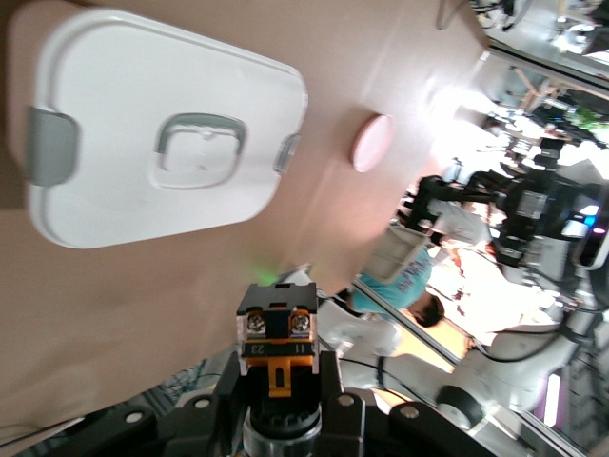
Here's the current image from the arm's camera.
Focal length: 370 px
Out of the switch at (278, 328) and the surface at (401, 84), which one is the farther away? surface at (401, 84)
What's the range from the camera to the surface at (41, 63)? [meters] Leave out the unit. 0.272
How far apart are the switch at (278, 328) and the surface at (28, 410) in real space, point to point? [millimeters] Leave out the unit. 789
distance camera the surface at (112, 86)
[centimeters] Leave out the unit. 31.1
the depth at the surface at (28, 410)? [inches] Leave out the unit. 26.2
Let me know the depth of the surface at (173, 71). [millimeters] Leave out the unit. 344
